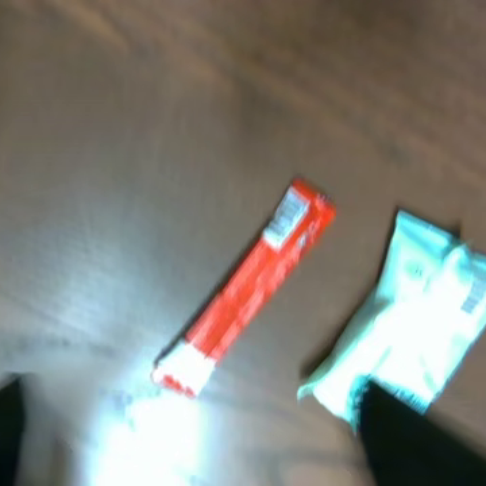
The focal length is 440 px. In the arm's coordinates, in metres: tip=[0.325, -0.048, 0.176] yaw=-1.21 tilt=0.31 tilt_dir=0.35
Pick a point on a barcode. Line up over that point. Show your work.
Barcode: pixel (290, 209)
Where the gripper would land: (186, 253)
Error right in the image ≈ 0.063 m
Error up in the image ≈ 0.029 m
Image right, in the arm's axes = (cos(yaw), sin(yaw)) = (cos(-1.21), sin(-1.21)) = (0.353, -0.936)
Image up, in the arm's axes = (-sin(yaw), cos(yaw)) = (0.936, 0.353)
Move = error right · image right + error up · image up = 0.063 · (0.353, -0.936) + 0.029 · (0.936, 0.353) = (0.049, -0.049) m
New position = tip + move = (0.325, -0.048) + (0.049, -0.049) = (0.374, -0.097) m
Length of the move = √(0.049² + (-0.049)²) = 0.069 m
Lined up before the move (within 0.02 m)? 0.069 ≥ 0.02, so no
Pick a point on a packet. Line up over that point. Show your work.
Packet: pixel (420, 319)
Where the gripper would land: (186, 253)
Error right in the image ≈ 0.138 m
Error up in the image ≈ -0.034 m
Image right, in the arm's axes = (cos(yaw), sin(yaw)) = (cos(-1.21), sin(-1.21)) = (0.353, -0.936)
Image up, in the arm's axes = (-sin(yaw), cos(yaw)) = (0.936, 0.353)
Move = error right · image right + error up · image up = 0.138 · (0.353, -0.936) + (-0.034) · (0.936, 0.353) = (0.017, -0.141) m
New position = tip + move = (0.325, -0.048) + (0.017, -0.141) = (0.342, -0.189) m
Length of the move = √(0.017² + (-0.141)²) = 0.142 m
Lined up before the move (within 0.02 m)? 0.142 ≥ 0.02, so no
